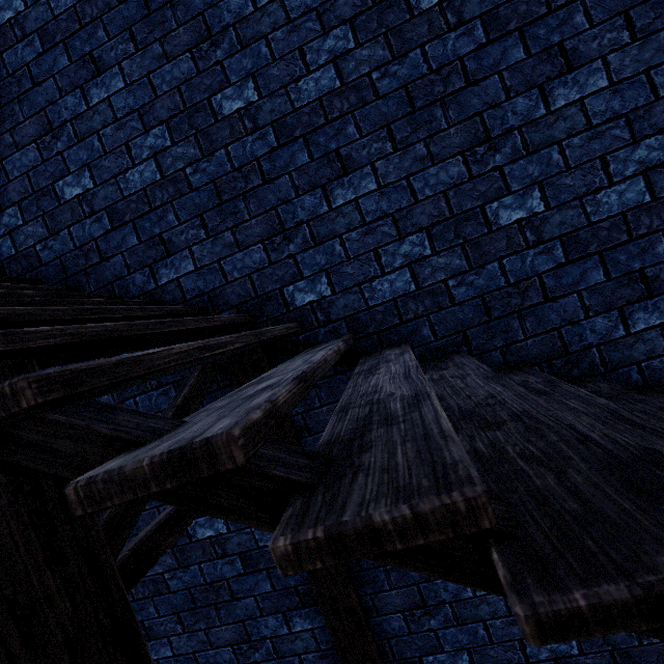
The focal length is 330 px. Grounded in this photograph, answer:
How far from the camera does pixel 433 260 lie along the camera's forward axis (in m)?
2.29

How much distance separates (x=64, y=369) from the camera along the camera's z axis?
65 cm

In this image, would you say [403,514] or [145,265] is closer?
[403,514]

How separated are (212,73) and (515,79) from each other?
2.09 meters

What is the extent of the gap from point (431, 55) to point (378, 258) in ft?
4.45

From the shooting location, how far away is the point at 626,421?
119cm

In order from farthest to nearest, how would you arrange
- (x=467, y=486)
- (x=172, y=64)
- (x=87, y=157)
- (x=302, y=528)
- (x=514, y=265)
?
(x=87, y=157) → (x=172, y=64) → (x=514, y=265) → (x=302, y=528) → (x=467, y=486)

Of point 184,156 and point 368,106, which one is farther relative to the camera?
point 184,156

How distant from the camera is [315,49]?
2.30 meters

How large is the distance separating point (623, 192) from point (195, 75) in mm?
3034

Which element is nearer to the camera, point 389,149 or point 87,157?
point 389,149

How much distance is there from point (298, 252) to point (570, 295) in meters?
1.85

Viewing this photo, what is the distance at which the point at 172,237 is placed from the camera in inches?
102

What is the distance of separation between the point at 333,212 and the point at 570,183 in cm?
153

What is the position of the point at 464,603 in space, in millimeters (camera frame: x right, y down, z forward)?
(975, 2000, 2447)

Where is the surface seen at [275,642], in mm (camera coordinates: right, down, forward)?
(-465, 2557, 2732)

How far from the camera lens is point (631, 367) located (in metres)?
2.14

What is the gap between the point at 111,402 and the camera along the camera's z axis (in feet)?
9.20

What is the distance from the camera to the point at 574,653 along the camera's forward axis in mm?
2348

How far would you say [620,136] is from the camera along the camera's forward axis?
6.73 ft

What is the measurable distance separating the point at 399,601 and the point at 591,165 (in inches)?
131

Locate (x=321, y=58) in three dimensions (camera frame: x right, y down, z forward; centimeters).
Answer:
(-8, -190, 230)

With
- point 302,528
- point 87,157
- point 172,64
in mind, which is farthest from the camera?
point 87,157
